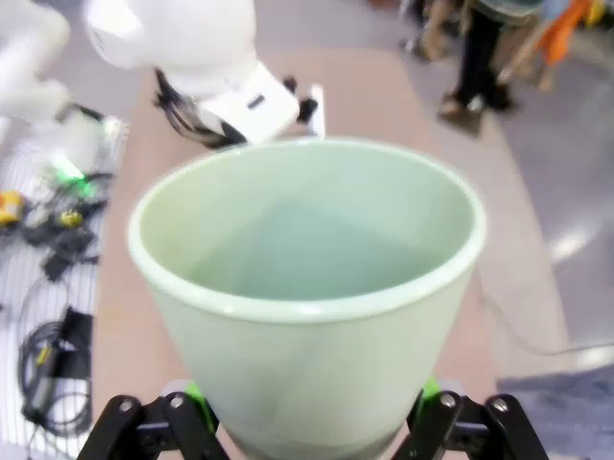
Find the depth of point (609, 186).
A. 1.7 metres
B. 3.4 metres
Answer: A
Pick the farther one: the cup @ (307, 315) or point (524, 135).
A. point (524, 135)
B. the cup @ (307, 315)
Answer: A
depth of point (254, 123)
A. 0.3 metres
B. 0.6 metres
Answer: A
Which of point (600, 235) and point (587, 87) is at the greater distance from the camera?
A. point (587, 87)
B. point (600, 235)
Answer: A
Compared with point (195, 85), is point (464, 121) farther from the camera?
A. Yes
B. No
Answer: A
